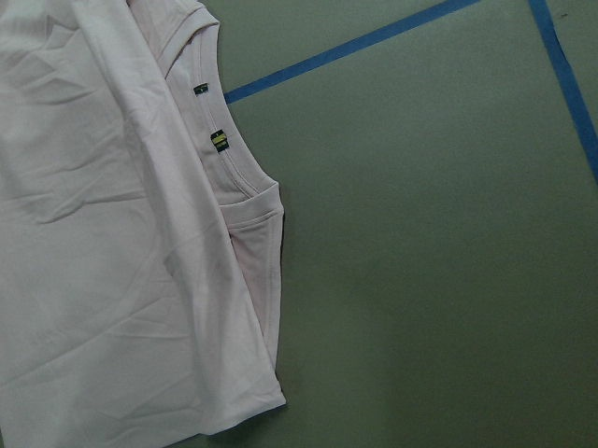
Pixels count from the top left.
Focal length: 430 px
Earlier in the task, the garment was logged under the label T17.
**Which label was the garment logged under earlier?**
T17

**Give me the depth of the small black-and-yellow tag near (220, 140). Answer in cm.**
35.6 cm

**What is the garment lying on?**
A dull green surface

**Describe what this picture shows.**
A pale pink shirt lies partly folded on a dull green surface marked with strips of blue tape.

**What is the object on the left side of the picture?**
It is a pale pink shirt, partly folded over.

